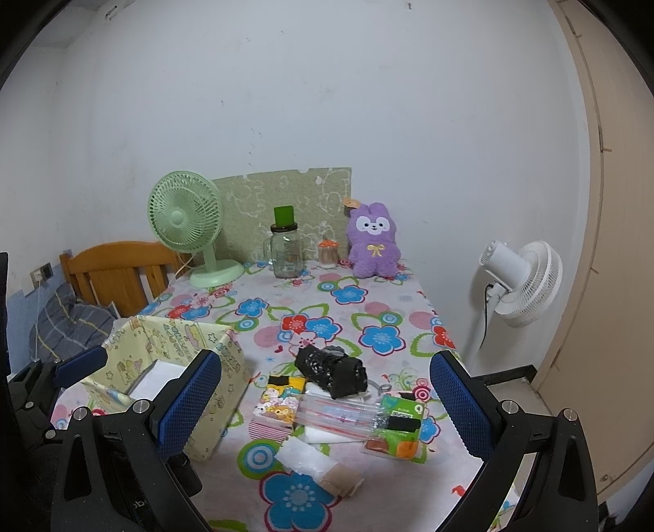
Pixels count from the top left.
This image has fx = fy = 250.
**Question:** Give the 3D distance separating the desk near (x=380, y=311) and the plain white plaster wall near (x=327, y=102).
[A] 34.8 inches
[B] 10.8 inches
[C] 15.9 inches
[D] 23.5 inches
**Answer:** D

**Question:** I'd like the distance from the camera to the spot at (x=514, y=177).
[A] 7.2 inches
[B] 10.9 inches
[C] 16.6 inches
[D] 25.3 inches
**Answer:** D

**Question:** nearer the camera? the plain white plaster wall near (x=327, y=102) or the worktop near (x=327, y=311)
[A] the plain white plaster wall
[B] the worktop
**Answer:** B

